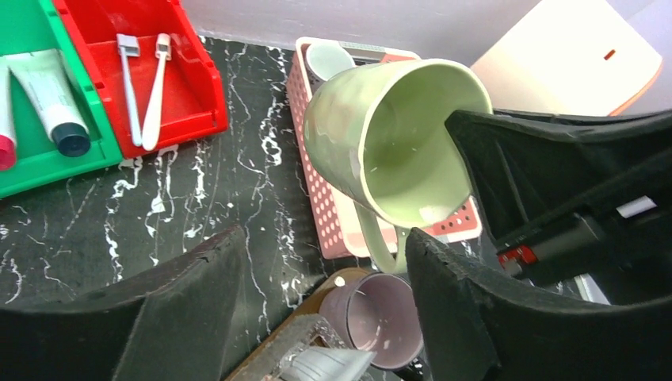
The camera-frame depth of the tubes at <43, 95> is 0.329 m.
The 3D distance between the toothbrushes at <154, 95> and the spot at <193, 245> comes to 0.174 m.
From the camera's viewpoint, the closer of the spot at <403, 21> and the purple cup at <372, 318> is the purple cup at <372, 318>.
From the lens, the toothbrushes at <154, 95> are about 0.381 m away.
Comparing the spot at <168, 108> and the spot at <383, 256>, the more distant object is the spot at <168, 108>.
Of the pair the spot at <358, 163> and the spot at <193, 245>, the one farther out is the spot at <193, 245>.
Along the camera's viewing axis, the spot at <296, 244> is 0.433 m out.
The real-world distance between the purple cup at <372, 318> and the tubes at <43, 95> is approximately 0.409 m.
